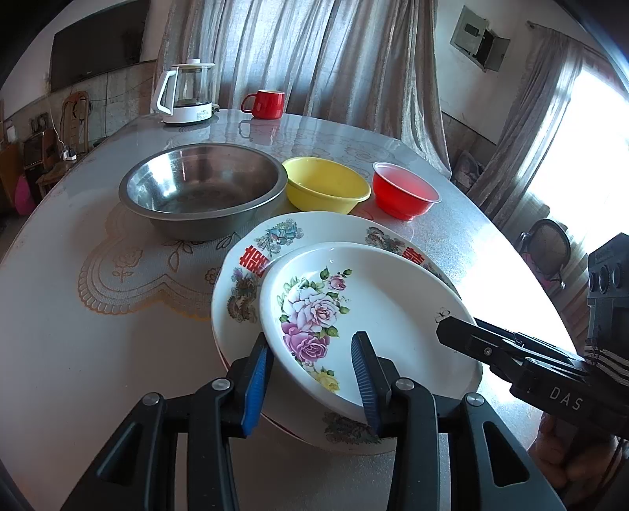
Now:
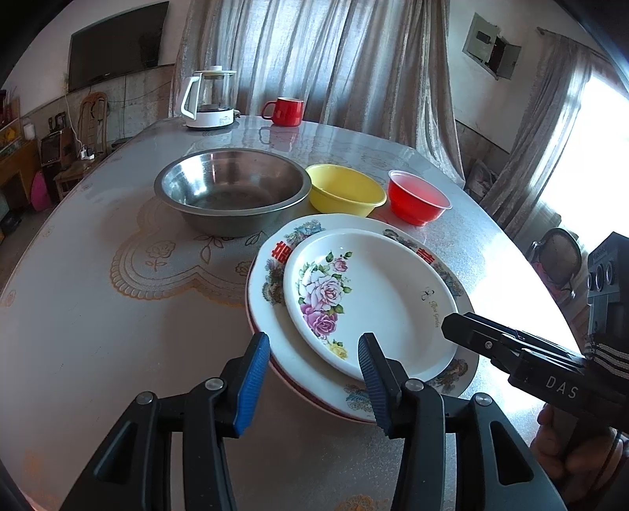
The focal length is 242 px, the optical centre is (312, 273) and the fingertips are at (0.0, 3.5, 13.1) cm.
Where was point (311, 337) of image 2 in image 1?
[290, 362]
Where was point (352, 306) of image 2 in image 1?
[348, 327]
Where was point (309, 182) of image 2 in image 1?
[285, 176]
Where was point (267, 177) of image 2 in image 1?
[240, 173]
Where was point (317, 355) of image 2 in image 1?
[295, 382]
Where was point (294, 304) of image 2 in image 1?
[271, 322]
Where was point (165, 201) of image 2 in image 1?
[130, 207]
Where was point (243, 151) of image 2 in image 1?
[215, 146]
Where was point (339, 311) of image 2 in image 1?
[333, 333]
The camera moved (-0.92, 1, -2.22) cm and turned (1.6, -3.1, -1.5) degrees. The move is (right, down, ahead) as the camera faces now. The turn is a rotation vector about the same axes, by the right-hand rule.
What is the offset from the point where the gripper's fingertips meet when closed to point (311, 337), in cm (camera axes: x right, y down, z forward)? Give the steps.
In image 1: (290, 362)
Lens distortion: small
Corrected for the turn = (290, 362) rotated by (-1.6, 3.1, 1.5) degrees = (301, 369)
Parallax in y = 369 − 337 = 32 px
Pixels from centre = 369 − 273 = 96 px
Depth = (focal length × move down − pixels from centre × move ahead) / parallax = (242 × 1 − 96 × (-2.22)) / 32 = (242 − (-213.12)) / 32 = 455.12 / 32 = 14.2 cm
Right of the camera = (x − centre x) × depth / focal length = (311 − 312) × 14.2 / 242 = -0.1 cm
Down from the camera = (y − centre y) × depth / focal length = (337 − 273) × 14.2 / 242 = 3.8 cm
From the fingertips = (right, down, depth) − fingertips = (-0.1, 3.8, 14.2) − (0.0, 3.5, 13.1) = (-0.1, 0.3, 1.1) cm
Between the fingers? maybe
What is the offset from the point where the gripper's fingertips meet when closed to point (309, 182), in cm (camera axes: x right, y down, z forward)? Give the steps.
In image 1: (285, 176)
Lens distortion: small
Corrected for the turn = (285, 176) rotated by (-1.6, 3.1, 1.5) degrees = (301, 184)
Parallax in x = 301 − 309 = -8 px, too small to triangulate
Depth ≈ 25.3 cm
Right of the camera ≈ -0.3 cm
Down from the camera ≈ -10.1 cm
From the fingertips = (right, down, depth) − fingertips = (-0.3, -10.1, 25.3) − (0.0, 3.5, 13.1) = (-0.3, -13.6, 12.2) cm
Between the fingers? no
